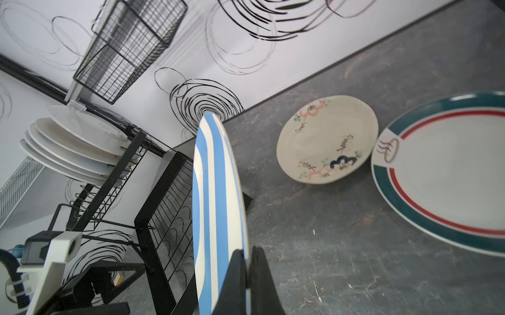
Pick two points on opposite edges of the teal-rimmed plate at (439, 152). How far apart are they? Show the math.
Real span ≈ 19.2 cm
Opposite edges: (438, 100), (438, 238)
Apparent span = 238 − 100 = 138 px
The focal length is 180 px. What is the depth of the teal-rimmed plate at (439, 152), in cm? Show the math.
Depth = focal length × real span ÷ apparent span = 180 × 19.2 ÷ 138 = 25.0 cm
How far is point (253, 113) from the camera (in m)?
0.60
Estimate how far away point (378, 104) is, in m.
0.34
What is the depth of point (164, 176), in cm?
66.2
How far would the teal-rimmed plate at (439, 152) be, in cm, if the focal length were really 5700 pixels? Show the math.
Depth = focal length × real span ÷ apparent span = 5700 × 19.2 ÷ 138 = 793.0 cm
